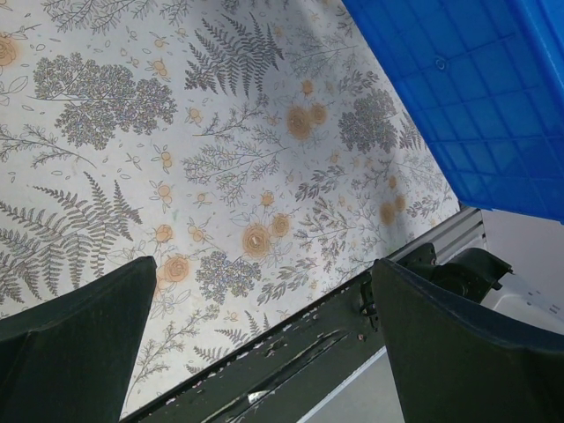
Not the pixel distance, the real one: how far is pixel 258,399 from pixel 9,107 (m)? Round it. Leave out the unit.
0.39
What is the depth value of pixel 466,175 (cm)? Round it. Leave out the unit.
40
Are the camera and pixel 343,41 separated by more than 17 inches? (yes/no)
yes
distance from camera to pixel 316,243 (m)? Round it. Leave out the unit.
0.52
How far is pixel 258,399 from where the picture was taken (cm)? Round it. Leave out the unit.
44
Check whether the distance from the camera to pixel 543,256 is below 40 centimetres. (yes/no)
no
